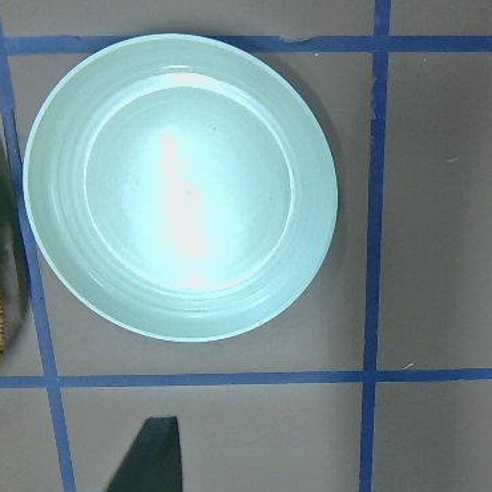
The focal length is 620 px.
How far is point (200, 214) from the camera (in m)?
0.417
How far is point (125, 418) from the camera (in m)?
0.479
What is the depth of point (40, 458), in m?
0.490
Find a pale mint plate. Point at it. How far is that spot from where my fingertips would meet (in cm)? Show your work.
Where the fingertips would meet: at (366, 427), depth ≈ 15.9 cm
Pale mint plate: at (182, 185), depth ≈ 41.1 cm
Ahead = object depth - fingertip depth = 41.1 - 15.9 = 25.2 cm
Right of the fingertips ≈ -10.3 cm
Down from the fingertips ≈ -9.8 cm
Straight-line distance = √(ahead² + right² + down²) = √(25.2² + (-10.3)² + (-9.8)²) = 28.9 cm
